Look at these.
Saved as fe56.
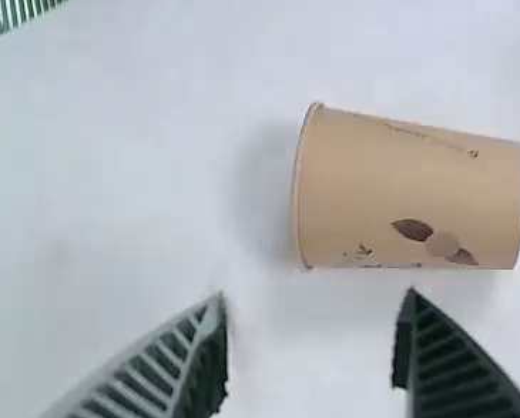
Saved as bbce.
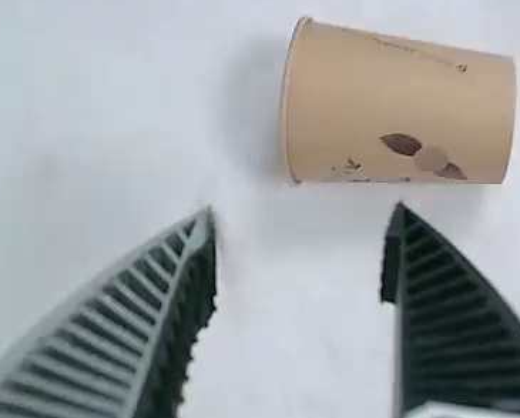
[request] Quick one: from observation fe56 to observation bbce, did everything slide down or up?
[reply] Up
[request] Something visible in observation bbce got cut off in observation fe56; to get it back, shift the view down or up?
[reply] Down
